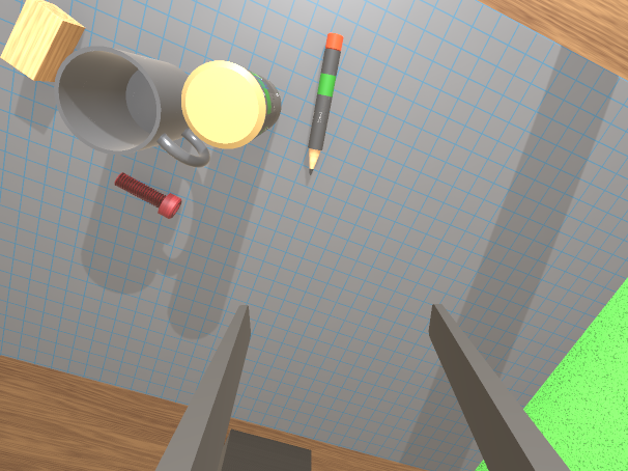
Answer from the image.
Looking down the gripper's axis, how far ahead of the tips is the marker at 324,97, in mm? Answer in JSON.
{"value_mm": 229}
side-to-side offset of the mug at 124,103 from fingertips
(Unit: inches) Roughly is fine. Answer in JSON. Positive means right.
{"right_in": -8}
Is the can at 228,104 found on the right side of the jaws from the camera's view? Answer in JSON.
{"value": false}
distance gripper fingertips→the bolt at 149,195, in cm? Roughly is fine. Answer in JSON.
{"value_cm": 29}
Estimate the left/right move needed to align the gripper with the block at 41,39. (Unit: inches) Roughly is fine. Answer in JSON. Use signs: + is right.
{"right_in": -9}
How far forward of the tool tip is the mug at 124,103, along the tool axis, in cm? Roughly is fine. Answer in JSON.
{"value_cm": 23}
